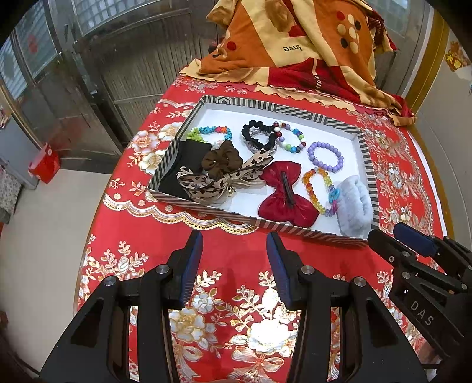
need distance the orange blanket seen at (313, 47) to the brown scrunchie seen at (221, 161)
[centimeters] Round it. Straight line: 48 cm.
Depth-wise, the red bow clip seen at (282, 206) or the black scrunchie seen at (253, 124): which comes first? The red bow clip is the nearer one.
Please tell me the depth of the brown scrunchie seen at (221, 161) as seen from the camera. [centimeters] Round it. The brown scrunchie seen at (221, 161) sits about 24 cm away.
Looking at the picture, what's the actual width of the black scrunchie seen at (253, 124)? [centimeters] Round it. My estimate is 6 cm.
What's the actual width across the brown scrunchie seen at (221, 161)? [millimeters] I'd estimate 50 mm.
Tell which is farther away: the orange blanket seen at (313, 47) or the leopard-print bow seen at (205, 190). Probably the orange blanket.
